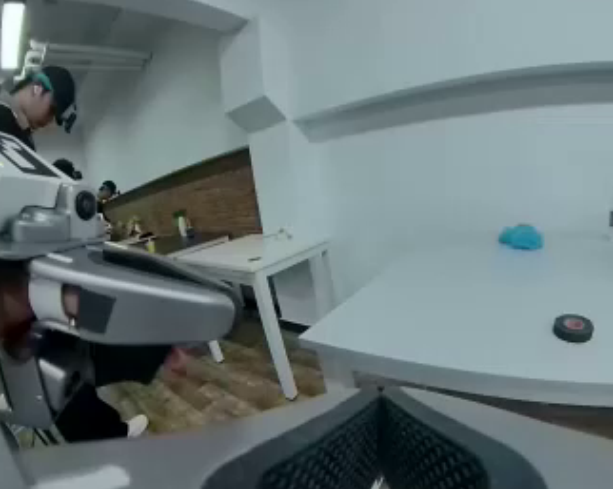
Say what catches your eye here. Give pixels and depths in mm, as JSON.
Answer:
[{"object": "tape", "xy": [573, 328], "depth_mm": 349}]

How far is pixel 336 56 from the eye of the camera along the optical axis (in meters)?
1.45

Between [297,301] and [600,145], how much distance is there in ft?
6.66

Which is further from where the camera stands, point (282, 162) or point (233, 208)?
point (233, 208)

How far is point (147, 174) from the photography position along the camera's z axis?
11.269ft

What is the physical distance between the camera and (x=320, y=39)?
4.872 ft

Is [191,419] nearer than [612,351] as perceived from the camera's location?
No

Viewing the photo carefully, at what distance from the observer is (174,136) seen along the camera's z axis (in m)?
2.84

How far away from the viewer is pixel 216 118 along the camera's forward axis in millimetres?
2346

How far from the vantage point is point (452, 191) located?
133.2 cm

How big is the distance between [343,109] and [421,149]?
522 millimetres

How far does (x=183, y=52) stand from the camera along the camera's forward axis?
250.0 cm

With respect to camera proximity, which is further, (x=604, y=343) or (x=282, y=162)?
(x=282, y=162)

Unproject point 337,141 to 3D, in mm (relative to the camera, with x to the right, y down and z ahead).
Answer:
(175, -631, 1720)

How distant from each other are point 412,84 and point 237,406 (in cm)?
189.8

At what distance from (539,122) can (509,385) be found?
1.25m

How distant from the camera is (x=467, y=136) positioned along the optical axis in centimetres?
121.9

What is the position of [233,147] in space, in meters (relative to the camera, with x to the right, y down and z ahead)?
(-0.593, -0.755, 2.276)
